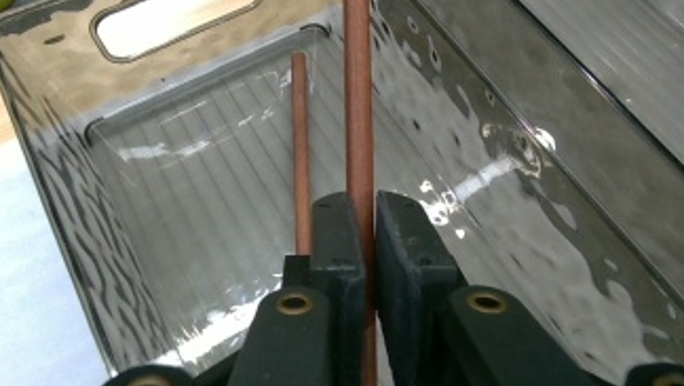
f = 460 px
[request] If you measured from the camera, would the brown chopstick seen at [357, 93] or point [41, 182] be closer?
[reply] brown chopstick seen at [357, 93]
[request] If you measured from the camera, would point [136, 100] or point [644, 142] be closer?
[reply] point [644, 142]
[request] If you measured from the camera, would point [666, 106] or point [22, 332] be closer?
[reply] point [22, 332]
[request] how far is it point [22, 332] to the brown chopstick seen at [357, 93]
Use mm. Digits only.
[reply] 193
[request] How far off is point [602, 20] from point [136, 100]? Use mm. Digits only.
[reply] 280
